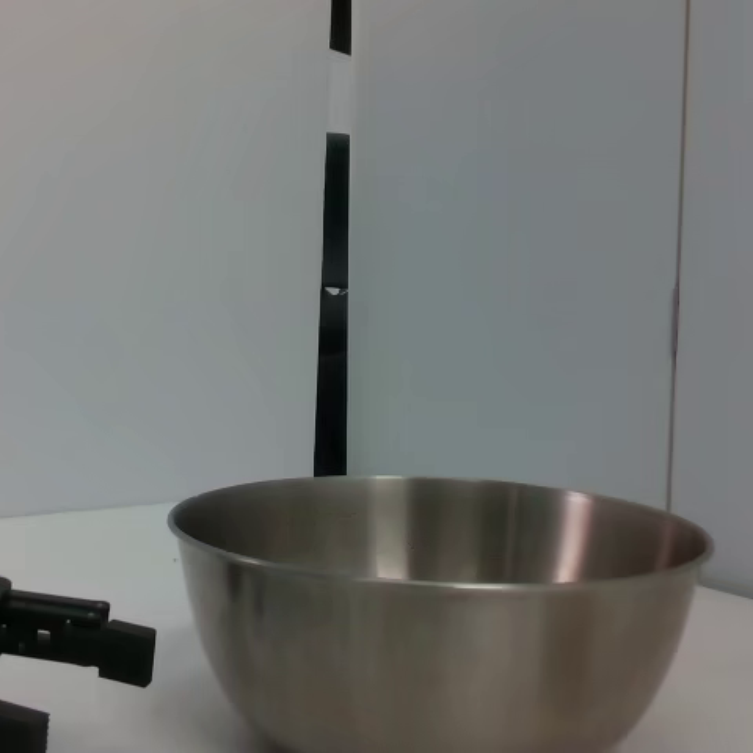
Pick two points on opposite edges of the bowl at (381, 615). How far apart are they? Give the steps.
Real size ≈ 18.9 cm
Edges: (195, 614), (686, 614)
Size in pixels = 686 − 195 = 491 px
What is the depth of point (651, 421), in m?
0.692
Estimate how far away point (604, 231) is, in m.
0.714
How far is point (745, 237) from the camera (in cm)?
62.5
